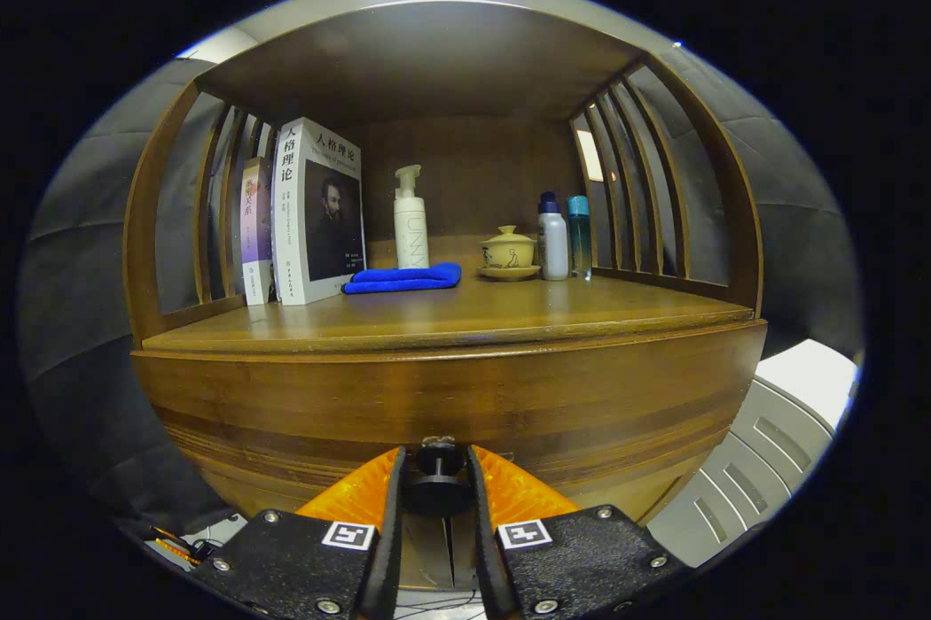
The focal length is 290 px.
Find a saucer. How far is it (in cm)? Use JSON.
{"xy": [510, 274], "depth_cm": 36.4}
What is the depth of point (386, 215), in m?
0.468
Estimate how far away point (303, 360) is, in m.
0.151
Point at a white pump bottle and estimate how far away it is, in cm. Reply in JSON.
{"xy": [410, 220], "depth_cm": 37.0}
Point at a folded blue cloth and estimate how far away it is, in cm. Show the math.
Position in the image: (405, 279)
Opposite edges: (345, 285), (460, 274)
Size in the image = √((460 - 345)² + (285 - 274)²) = 116 px
True size ≈ 14.3 cm
Distance = focal length · true size / size in the image = 290 · 14.3 / 116 = 35.8 cm
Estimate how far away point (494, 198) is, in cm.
45.6
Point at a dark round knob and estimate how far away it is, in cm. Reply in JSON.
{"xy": [437, 482], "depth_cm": 11.3}
